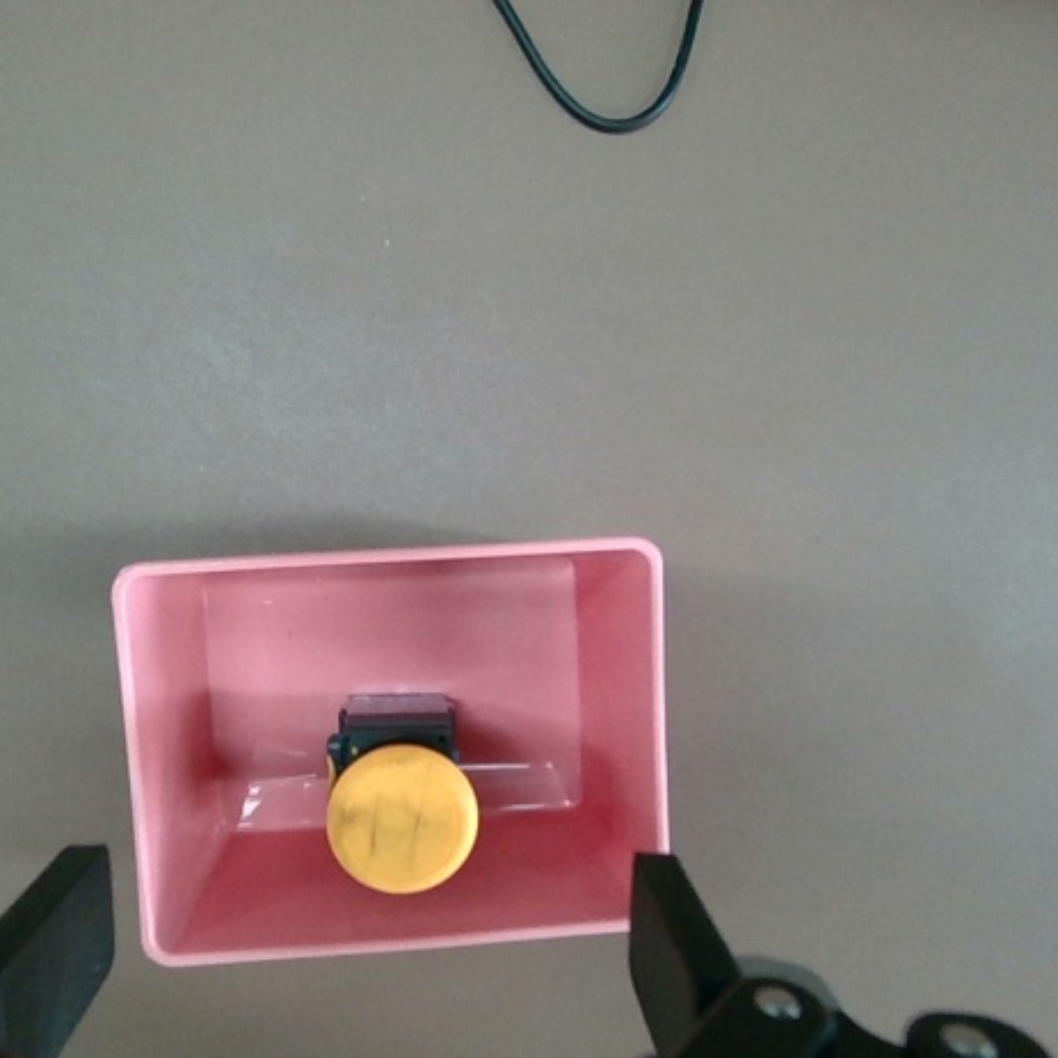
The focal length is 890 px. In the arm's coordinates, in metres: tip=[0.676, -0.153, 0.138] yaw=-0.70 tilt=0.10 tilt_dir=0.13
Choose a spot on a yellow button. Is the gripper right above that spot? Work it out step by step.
Yellow button: at (403, 805)
Going straight down, the gripper lands at: (377, 779)
Error right in the picture ~ 0.007 m
Error up in the picture ~ -0.006 m
Picture right, in the arm's axes = (cos(yaw), sin(yaw)) = (cos(-0.70), sin(-0.70)) = (0.765, -0.644)
Picture up, in the arm's axes = (-sin(yaw), cos(yaw)) = (0.644, 0.765)
Move = error right * picture right + error up * picture up = 0.007 * (0.765, -0.644) + (-0.006) * (0.644, 0.765) = (0.001, -0.009) m
Goal = tip + move = (0.676, -0.153) + (0.001, -0.009) = (0.677, -0.162) m
Distance to move = sqrt(0.001**2 + (-0.009)**2) = 0.009 m
Lined up (within 0.02 m)? 0.009 < 0.02, so yes
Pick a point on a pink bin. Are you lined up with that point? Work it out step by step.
Pink bin: at (241, 652)
Going straight down, the gripper lands at: (377, 779)
Error right in the picture ~ -0.045 m
Error up in the picture ~ 0.021 m
Picture right, in the arm's axes = (cos(yaw), sin(yaw)) = (cos(-0.70), sin(-0.70)) = (0.765, -0.644)
Picture up, in the arm's axes = (-sin(yaw), cos(yaw)) = (0.644, 0.765)
Move = error right * picture right + error up * picture up = -0.045 * (0.765, -0.644) + 0.021 * (0.644, 0.765) = (-0.021, 0.045) m
Goal = tip + move = (0.676, -0.153) + (-0.021, 0.045) = (0.655, -0.108) m
Distance to move = sqrt((-0.021)**2 + 0.045**2) = 0.050 m
Lined up (within 0.02 m)? 0.050 >= 0.02, so no
